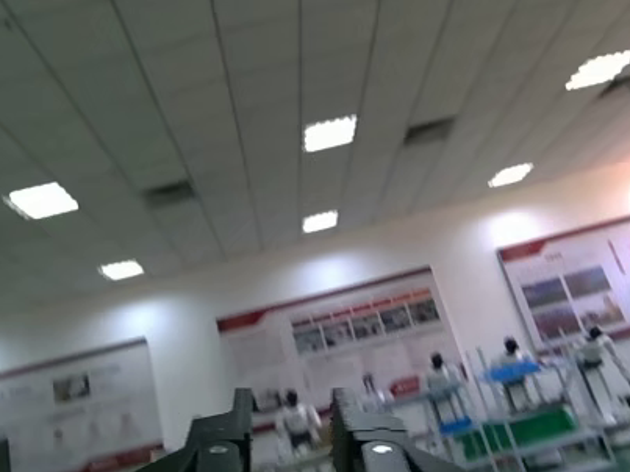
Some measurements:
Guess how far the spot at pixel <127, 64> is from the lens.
~3.83m
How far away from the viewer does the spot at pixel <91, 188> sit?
~5.35m
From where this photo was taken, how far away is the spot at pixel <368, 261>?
~7.70m
